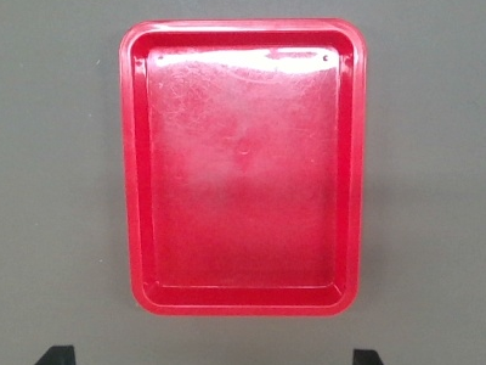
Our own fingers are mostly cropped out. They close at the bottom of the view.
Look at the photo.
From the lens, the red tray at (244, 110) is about 21.2 inches away.
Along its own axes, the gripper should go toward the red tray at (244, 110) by 0.3 inches right and 4.1 inches up.
